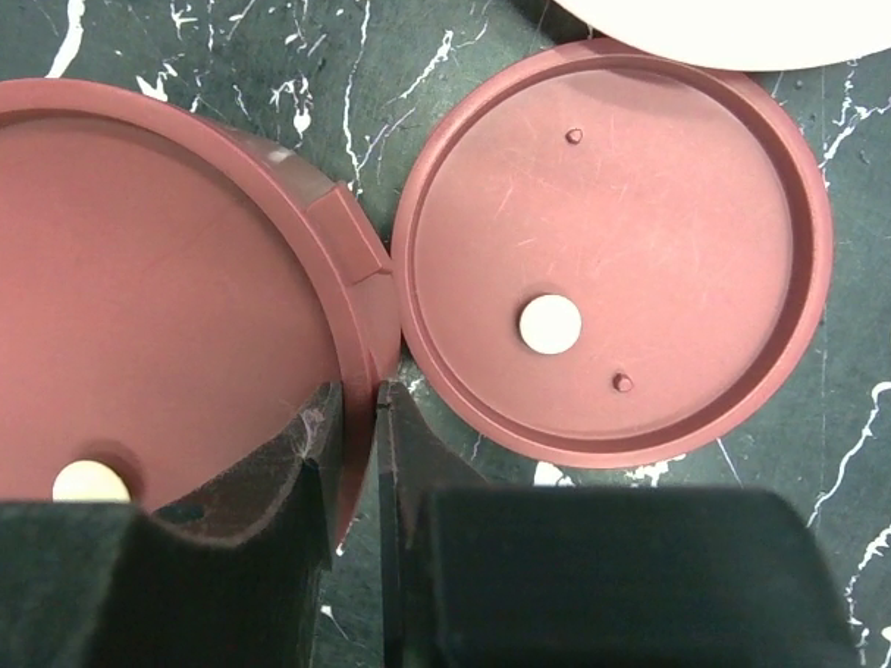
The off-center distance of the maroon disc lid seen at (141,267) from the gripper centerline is 2.0 inches left.
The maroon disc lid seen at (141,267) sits 6.0 inches from the camera.
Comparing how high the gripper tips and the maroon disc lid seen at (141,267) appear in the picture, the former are lower.
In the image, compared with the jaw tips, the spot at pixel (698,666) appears lower.
